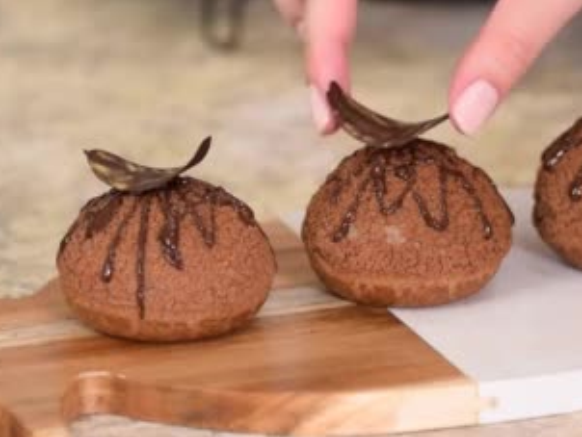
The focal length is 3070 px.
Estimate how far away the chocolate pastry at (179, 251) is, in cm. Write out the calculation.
Edges: (55, 257), (275, 257)
True size: about 6.7 cm
Size in the image = 275 - 55 = 220 px
Depth = focal length * true size / size in the image = 3070 * 6.7 / 220 = 93.5 cm
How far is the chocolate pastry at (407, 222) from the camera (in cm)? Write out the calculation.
Edges: (302, 222), (514, 222)
True size: about 6.6 cm
Size in the image = 514 - 302 = 212 px
Depth = focal length * true size / size in the image = 3070 * 6.6 / 212 = 95.6 cm
